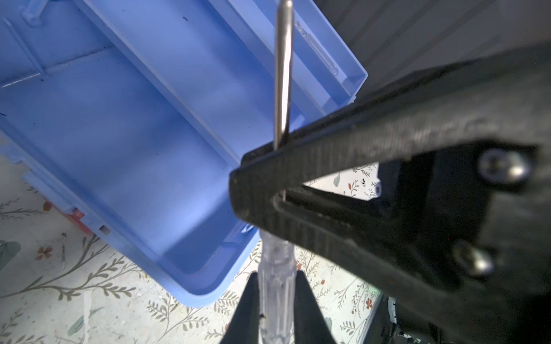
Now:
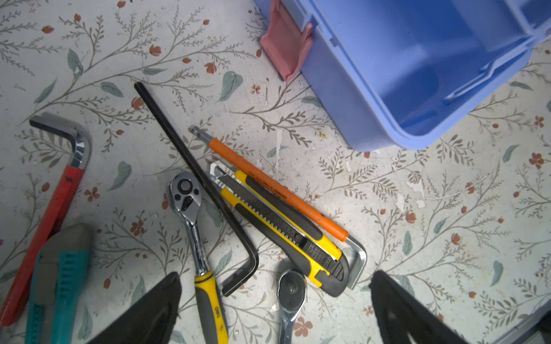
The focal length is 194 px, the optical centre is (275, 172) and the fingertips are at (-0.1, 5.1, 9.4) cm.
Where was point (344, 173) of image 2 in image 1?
[180, 306]
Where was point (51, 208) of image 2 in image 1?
out of view
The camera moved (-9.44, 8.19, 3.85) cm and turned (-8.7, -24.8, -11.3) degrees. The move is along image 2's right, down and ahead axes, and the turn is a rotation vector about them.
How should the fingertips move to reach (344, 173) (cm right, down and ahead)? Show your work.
Same point in image 1: (180, 306)
Lens distortion: small
With the camera's turn undone = (180, 306) rotated by (8.7, 24.8, 11.3) degrees = (257, 245)
Parallax in x = 257 - 344 = -87 px
Pixels from centre = 257 - 275 = -18 px
Depth = (focal length * move right - pixels from centre * move ahead) / parallax = (194 * (-9.44) - (-18) * 3.85) / (-87) = (-1831.36 - (-69.3)) / (-87) = -1762.06 / (-87) = 20.3 cm
Right of the camera = (x - centre x) * depth / focal length = (344 - 275) * 20.3 / 194 = 7.2 cm
Down from the camera = (y - centre y) * depth / focal length = (173 - 172) * 20.3 / 194 = 0.1 cm
Offset = (right, down, depth) - fingertips = (7.2, 0.1, 20.3) - (-0.1, 5.1, 9.4) = (7.3, -5.0, 10.9) cm
Between the fingers? no
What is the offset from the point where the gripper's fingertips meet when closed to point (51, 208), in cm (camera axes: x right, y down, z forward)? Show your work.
Same point in image 1: out of view, so can't triangulate
Estimated depth ≈ 16.4 cm
Right of the camera ≈ -19.1 cm
Down from the camera ≈ 2.9 cm
Offset = (right, down, depth) - fingertips = (-19.1, 2.9, 16.4) - (-0.1, 5.1, 9.4) = (-19.0, -2.2, 7.0) cm
Between the fingers? no
